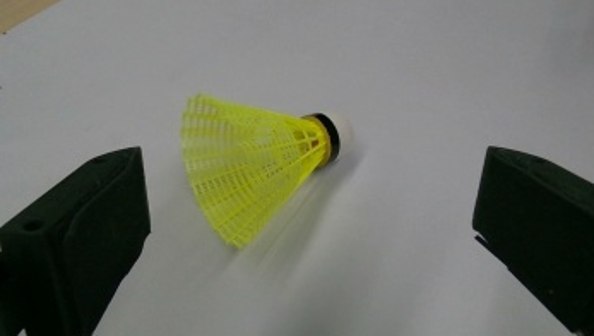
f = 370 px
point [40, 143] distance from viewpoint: 7.7 inches
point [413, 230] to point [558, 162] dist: 3.8 inches
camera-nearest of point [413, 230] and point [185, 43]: point [413, 230]
